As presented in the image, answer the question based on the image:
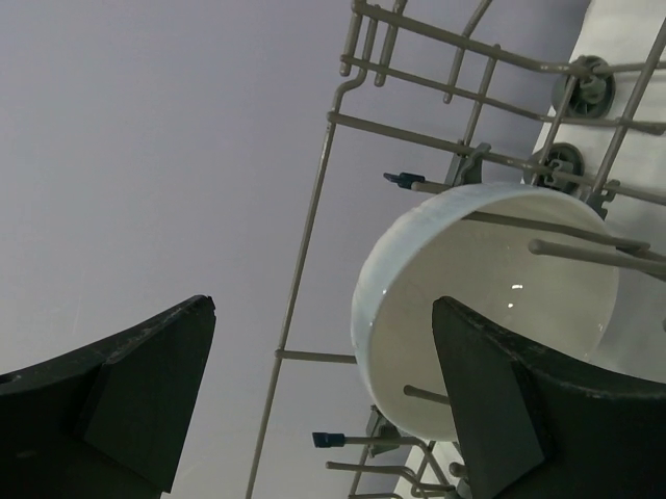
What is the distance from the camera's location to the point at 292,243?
329 millimetres

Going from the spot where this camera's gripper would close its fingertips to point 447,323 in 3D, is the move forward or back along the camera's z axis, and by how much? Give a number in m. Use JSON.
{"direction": "back", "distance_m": 0.024}

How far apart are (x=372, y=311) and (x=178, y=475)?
14.94 inches

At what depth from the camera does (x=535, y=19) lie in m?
0.256

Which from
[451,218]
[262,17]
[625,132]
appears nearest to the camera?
[451,218]

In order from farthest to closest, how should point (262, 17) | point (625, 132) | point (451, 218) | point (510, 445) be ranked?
1. point (262, 17)
2. point (625, 132)
3. point (451, 218)
4. point (510, 445)

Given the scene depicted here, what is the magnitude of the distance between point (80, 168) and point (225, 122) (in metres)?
0.106

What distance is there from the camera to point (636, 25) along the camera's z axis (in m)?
0.211

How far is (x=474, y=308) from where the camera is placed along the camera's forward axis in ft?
0.625

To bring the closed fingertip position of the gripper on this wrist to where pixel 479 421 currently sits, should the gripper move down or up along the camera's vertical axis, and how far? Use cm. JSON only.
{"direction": "down", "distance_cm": 2.4}

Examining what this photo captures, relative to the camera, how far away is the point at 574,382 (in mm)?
67

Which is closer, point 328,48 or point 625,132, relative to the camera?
point 625,132

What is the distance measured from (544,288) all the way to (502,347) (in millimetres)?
115

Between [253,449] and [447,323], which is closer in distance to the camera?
[447,323]

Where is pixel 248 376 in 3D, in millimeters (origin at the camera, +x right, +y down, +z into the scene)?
(-82, 113, 379)

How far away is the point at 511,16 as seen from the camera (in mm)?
256

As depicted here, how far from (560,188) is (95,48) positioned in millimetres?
296

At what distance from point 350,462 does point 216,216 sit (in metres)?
0.312

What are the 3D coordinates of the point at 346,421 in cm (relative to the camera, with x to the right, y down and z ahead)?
(1.1, 17.3, 42.3)

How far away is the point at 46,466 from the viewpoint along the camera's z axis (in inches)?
2.61

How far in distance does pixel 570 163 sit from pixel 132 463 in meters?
0.251

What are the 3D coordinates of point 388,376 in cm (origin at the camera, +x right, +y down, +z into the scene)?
(2.2, 5.1, 17.2)

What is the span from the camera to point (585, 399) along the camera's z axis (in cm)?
5.7

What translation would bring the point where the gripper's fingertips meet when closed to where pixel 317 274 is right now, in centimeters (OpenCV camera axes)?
(-0.9, 0.0, 19.6)

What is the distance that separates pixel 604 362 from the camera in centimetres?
20.2

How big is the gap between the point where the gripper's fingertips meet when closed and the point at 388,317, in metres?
0.032

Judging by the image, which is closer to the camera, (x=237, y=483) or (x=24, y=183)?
(x=24, y=183)
